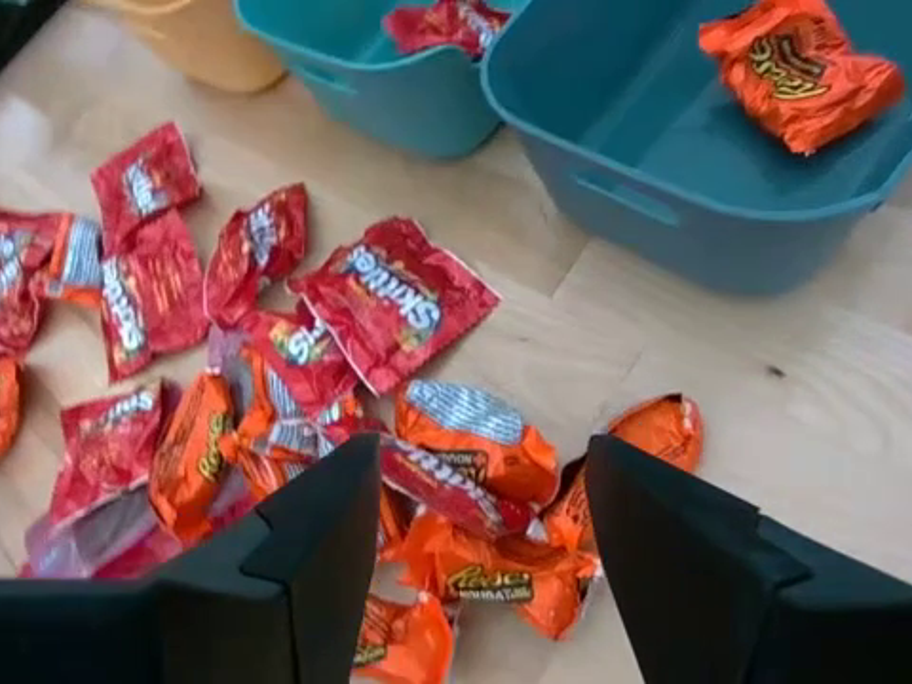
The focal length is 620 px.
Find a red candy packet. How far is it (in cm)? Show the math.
Position in the image: (398, 297)
Opposite edges: (335, 339), (448, 252)
Size in pixels = √((448 - 335)² + (339 - 252)²) = 143 px
True size ≈ 6.9 cm
Distance = focal length · true size / size in pixels = 620 · 6.9 / 143 = 29.9 cm
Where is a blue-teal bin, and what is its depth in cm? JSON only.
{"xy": [563, 94], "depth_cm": 26.7}
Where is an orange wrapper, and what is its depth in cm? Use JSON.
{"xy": [812, 88], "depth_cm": 24.3}
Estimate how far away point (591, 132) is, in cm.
28.9
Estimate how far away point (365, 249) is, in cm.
29.6
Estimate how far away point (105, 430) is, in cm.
30.6
